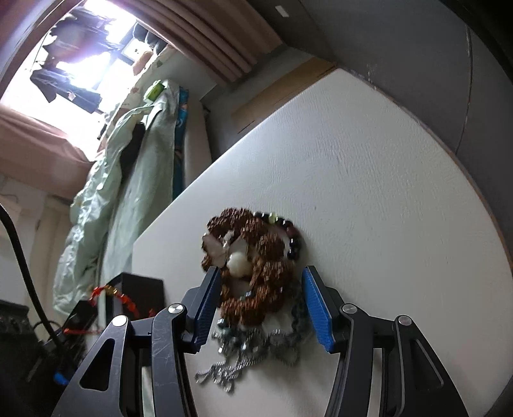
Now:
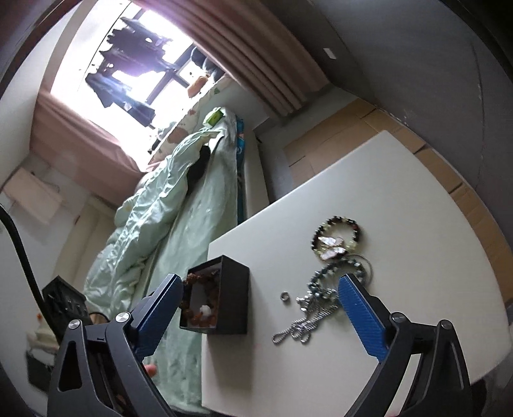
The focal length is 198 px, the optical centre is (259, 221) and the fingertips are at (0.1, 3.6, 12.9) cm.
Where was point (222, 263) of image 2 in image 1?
[123, 280]
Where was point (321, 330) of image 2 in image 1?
[245, 381]
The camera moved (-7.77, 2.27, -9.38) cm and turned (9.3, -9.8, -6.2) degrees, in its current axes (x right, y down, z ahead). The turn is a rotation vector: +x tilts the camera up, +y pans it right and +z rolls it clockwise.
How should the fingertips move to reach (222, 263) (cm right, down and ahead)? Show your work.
Match in image 1: (123, 280)
Lens distortion: too large to triangulate
Depth by eye: about 28.3 cm
Right of the camera: about -5.3 cm
Down from the camera: about 6.2 cm
Offset = (right, down, depth) - fingertips = (-5.3, 6.2, 28.3) - (0.1, 3.6, 12.9) = (-5.4, 2.6, 15.4) cm
Would the fingertips close on that exact spot? no
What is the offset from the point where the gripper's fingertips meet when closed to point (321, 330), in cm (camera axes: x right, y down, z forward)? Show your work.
Match in image 1: (245, 381)
Lens distortion: too large to triangulate
Depth by eye: about 19.3 cm
Right of the camera: about 7.0 cm
Down from the camera: about 12.4 cm
Offset = (right, down, depth) - fingertips = (7.0, 12.4, 19.3) - (0.1, 3.6, 12.9) = (6.9, 8.8, 6.4) cm
Would the fingertips close on that exact spot? no
